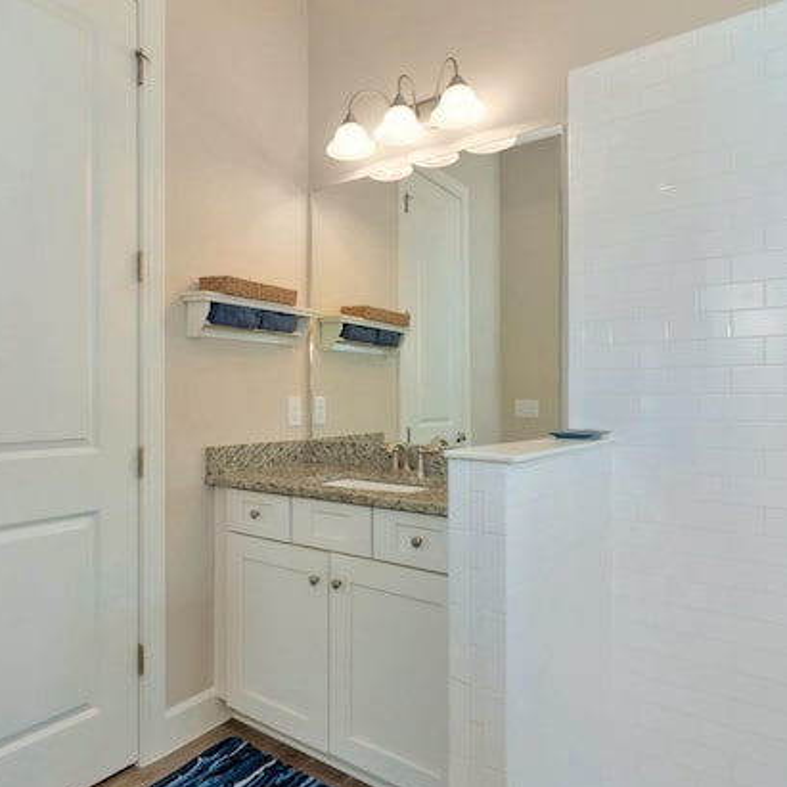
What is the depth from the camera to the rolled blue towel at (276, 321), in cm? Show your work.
Edges: (259, 319), (298, 323)
Physical span across the view ≈ 14.9 cm
Span in pixels = √((298 − 259)² + (323 − 319)²) = 39 px
Focal length ≈ 590 px
Distance from the camera = focal length × physical span / span in pixels = 590 × 14.9 / 39 = 225.4 cm
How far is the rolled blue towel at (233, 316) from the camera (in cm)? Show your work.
Edges: (208, 312), (260, 320)
Physical span across the view ≈ 18.5 cm
Span in pixels = √((260 − 208)² + (320 − 312)²) = 53 px
Distance from the camera = focal length × physical span / span in pixels = 590 × 18.5 / 53 = 205.9 cm
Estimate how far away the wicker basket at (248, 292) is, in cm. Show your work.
Edges: (198, 280), (297, 297)
Physical span across the view ≈ 36.1 cm
Span in pixels = √((297 − 198)² + (297 − 280)²) = 100 px
Distance from the camera = focal length × physical span / span in pixels = 590 × 36.1 / 100 = 213.0 cm
